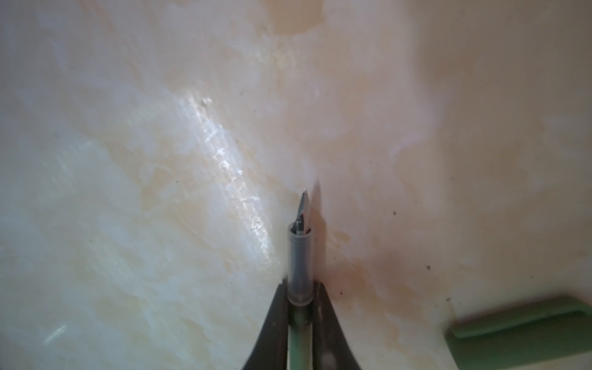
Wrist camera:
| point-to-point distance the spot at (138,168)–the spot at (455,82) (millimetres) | 119 |
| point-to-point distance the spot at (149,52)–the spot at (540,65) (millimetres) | 124 |
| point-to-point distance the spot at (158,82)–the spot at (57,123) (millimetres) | 48 |
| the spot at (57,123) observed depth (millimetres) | 82 |
